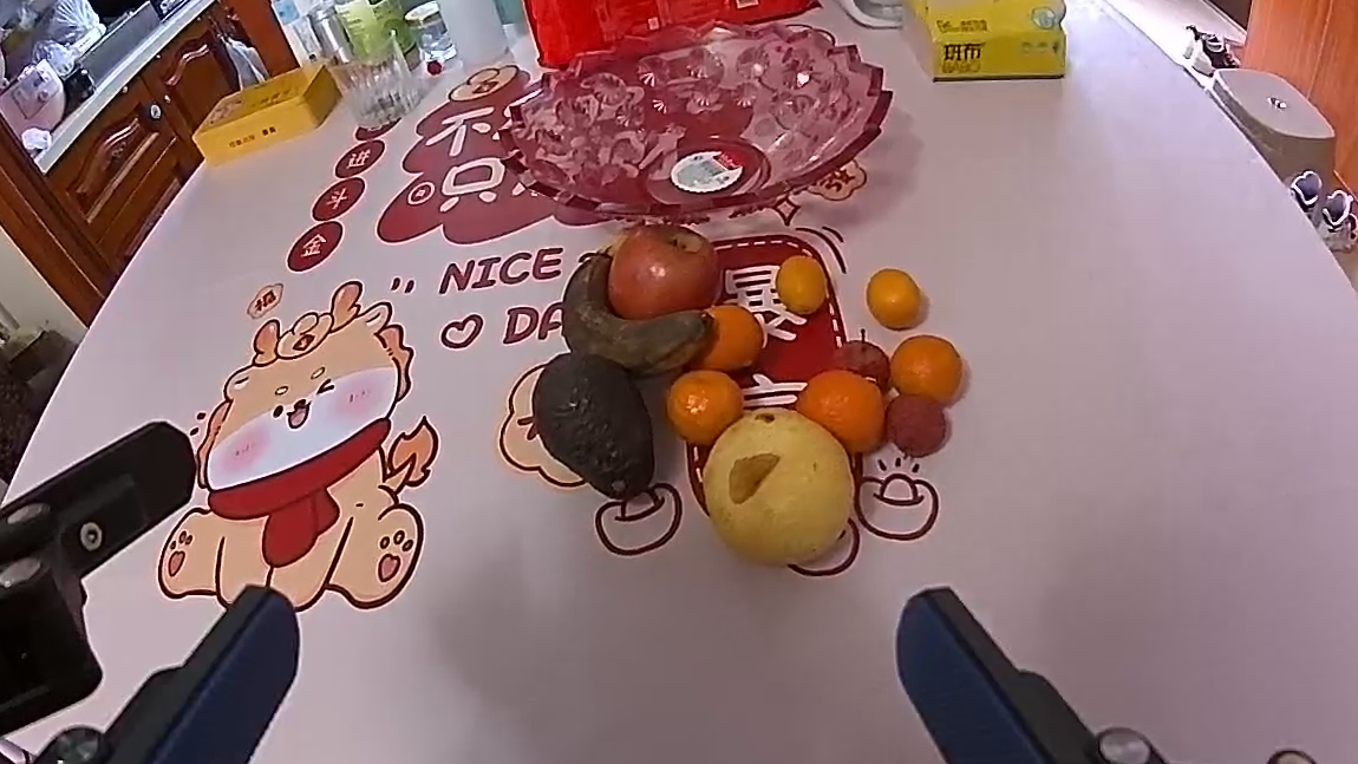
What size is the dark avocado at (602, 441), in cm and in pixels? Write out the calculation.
Real size ≈ 8.4 cm
Edge pixels: (559, 356), (630, 496)
Size in the image = √((630 − 559)² + (496 − 356)²) = 157 px
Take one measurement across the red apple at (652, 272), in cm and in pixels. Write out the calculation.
Real size ≈ 6.3 cm
Edge pixels: (609, 272), (719, 272)
Size in the image = 719 − 609 = 110 px
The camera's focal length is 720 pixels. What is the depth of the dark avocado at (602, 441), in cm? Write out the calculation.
Distance from the camera = focal length × real size ÷ size in the image = 720 × 8.4 ÷ 157 = 38.5 cm
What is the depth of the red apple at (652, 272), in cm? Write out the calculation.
Distance from the camera = focal length × real size ÷ size in the image = 720 × 6.3 ÷ 110 = 41.2 cm
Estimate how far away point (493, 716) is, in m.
0.317
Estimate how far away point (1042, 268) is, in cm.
39.8
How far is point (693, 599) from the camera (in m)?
0.332
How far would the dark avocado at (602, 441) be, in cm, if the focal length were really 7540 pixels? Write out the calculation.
Distance from the camera = focal length × real size ÷ size in the image = 7540 × 8.4 ÷ 157 = 403.4 cm
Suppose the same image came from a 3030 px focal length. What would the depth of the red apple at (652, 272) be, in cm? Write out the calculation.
Distance from the camera = focal length × real size ÷ size in the image = 3030 × 6.3 ÷ 110 = 173.5 cm
